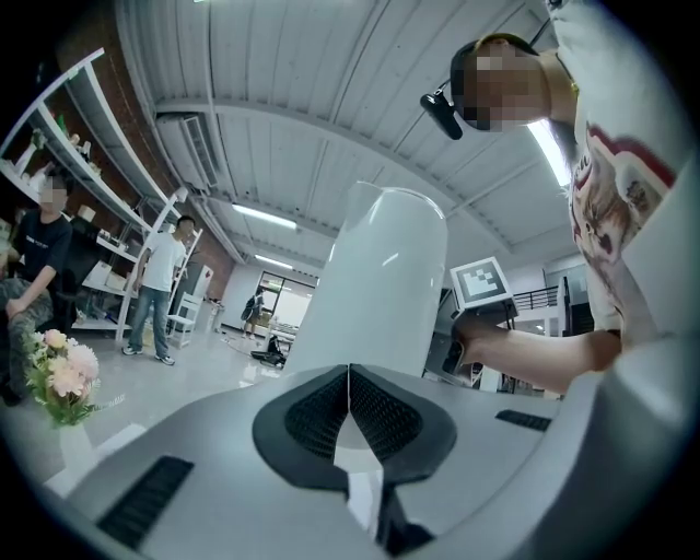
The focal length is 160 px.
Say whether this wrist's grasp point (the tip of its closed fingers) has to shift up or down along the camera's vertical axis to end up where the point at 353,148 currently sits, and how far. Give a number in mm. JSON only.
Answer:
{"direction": "up", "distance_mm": 1477}

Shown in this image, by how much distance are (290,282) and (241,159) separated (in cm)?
380.7

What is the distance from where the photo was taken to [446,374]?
17.7 centimetres

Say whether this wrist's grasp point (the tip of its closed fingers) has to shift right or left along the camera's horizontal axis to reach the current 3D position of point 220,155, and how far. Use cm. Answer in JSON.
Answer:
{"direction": "left", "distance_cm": 197.2}

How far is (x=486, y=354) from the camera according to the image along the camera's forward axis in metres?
0.17

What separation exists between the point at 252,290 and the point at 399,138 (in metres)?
5.56

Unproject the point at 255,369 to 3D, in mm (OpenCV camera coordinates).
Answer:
(-1633, 1490, 2446)

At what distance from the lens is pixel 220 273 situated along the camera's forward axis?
4609 mm

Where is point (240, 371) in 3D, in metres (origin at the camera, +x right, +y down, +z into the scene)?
(-1.724, 1.389, 2.138)

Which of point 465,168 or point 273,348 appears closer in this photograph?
point 465,168

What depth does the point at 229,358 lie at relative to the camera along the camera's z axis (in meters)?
2.47

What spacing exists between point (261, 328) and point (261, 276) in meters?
1.69

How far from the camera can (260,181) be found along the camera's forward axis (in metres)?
2.33

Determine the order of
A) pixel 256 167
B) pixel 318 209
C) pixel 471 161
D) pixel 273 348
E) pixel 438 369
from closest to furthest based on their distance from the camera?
pixel 438 369, pixel 471 161, pixel 256 167, pixel 318 209, pixel 273 348

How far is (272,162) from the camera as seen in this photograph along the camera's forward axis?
77.56 inches

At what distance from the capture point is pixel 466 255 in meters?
3.10

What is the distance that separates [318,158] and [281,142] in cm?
53.6

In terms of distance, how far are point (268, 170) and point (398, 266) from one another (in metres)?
2.93

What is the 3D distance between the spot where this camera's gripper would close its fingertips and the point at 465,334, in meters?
0.17

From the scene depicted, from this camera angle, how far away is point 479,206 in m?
1.90

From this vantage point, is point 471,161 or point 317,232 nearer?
point 471,161

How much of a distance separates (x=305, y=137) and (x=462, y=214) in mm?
2243

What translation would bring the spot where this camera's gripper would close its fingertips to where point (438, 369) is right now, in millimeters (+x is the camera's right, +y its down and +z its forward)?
(105, 57, 74)

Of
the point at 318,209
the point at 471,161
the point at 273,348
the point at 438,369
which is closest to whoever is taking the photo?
the point at 438,369

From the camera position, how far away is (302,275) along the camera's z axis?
534.1 centimetres

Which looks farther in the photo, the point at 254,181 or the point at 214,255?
the point at 214,255

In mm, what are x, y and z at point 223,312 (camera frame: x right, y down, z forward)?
(-4017, 929, 4485)
